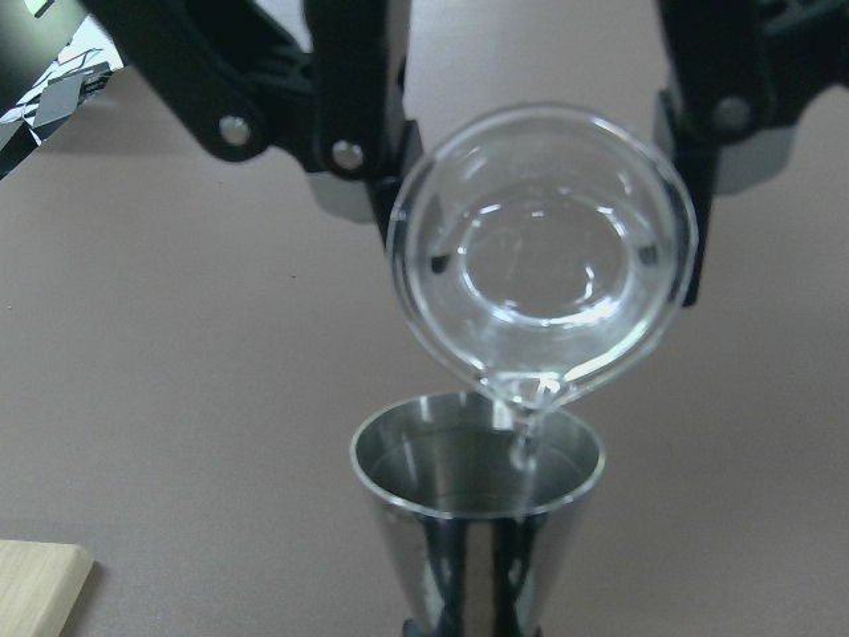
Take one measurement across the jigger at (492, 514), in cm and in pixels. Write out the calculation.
True span ≈ 5.3 cm
Edge pixels: (376, 514), (579, 514)
Span in pixels = 579 − 376 = 203 px
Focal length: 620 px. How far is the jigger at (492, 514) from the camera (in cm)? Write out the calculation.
Depth = focal length × true span ÷ span in pixels = 620 × 5.3 ÷ 203 = 16.2 cm
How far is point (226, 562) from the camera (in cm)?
30.6
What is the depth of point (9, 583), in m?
0.290
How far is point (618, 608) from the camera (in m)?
0.275
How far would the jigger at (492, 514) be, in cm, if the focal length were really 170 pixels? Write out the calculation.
Depth = focal length × true span ÷ span in pixels = 170 × 5.3 ÷ 203 = 4.4 cm
